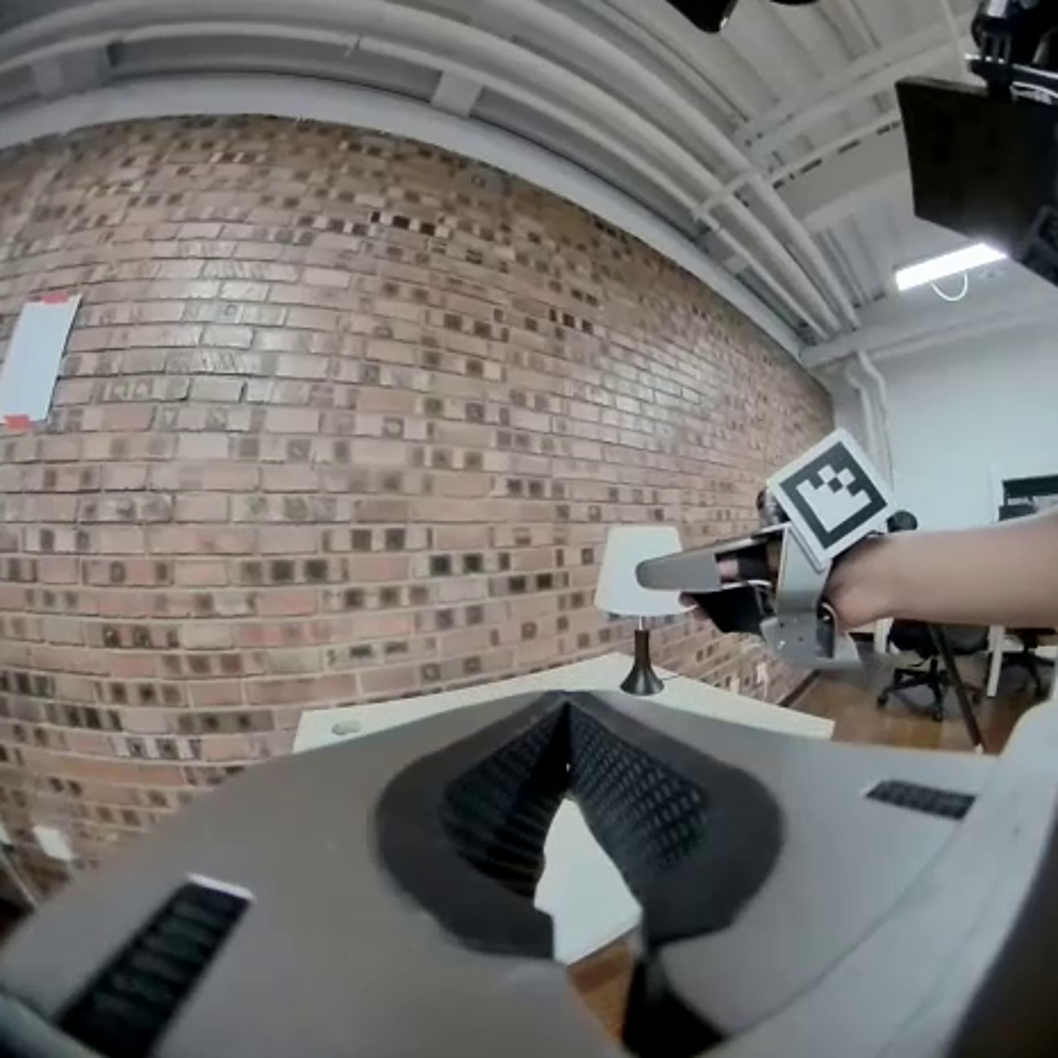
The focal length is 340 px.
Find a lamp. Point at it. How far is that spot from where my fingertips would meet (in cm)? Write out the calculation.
Where the fingertips would meet: pixel (569, 680), depth ≈ 11.0 cm
Lamp: pixel (629, 547), depth ≈ 65.4 cm
Forward = object depth - fingertip depth = 65.4 - 11.0 = 54.4 cm
Right of the fingertips ≈ 15.2 cm
Down from the fingertips ≈ -0.6 cm
Total distance = √(forward² + right² + down²) = √(54.4² + 15.2² + (-0.6)²) = 56.5 cm
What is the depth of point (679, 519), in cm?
113.8
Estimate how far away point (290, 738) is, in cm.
52.0
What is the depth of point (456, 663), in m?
0.72
